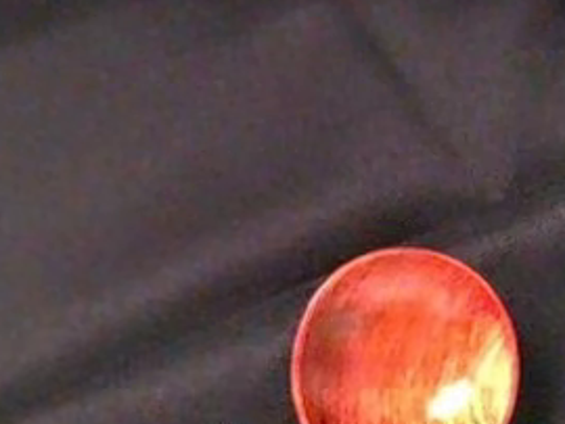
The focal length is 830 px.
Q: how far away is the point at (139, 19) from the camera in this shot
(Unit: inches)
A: The depth is 13.0 in.
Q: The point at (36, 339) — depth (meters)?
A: It's roughly 0.271 m from the lens.
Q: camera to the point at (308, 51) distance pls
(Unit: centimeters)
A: Roughly 31.3 cm.
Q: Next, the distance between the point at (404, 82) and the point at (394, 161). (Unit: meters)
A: Close to 0.034 m.
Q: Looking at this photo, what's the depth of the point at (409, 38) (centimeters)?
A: Roughly 31.0 cm.
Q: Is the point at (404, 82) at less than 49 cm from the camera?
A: Yes.
